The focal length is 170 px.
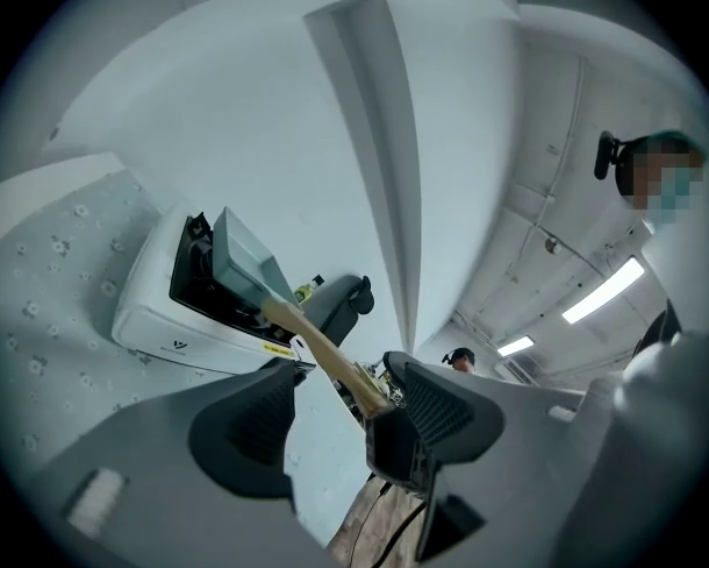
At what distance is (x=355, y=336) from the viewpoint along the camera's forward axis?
1.457 metres

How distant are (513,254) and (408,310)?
1733 mm

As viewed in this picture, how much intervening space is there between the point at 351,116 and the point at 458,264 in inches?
65.71

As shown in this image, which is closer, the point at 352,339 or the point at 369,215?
the point at 369,215

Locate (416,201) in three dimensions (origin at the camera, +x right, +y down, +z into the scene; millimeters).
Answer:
(266, -350, 686)

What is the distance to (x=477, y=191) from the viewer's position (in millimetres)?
973

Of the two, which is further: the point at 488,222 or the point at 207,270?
the point at 488,222

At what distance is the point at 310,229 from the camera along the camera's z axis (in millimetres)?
625

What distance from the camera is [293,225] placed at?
57.0 cm

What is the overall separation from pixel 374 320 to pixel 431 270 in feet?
2.101

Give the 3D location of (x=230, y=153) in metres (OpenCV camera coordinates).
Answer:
(-0.313, -0.331, 0.325)

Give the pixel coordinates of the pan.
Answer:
(242, 257)

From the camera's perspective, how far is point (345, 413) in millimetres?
453

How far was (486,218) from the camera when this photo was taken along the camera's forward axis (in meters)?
1.449

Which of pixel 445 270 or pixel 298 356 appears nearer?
pixel 298 356

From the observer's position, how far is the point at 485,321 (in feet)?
11.444

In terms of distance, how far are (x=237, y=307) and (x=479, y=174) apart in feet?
4.448

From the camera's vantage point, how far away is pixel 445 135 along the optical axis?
0.513 m
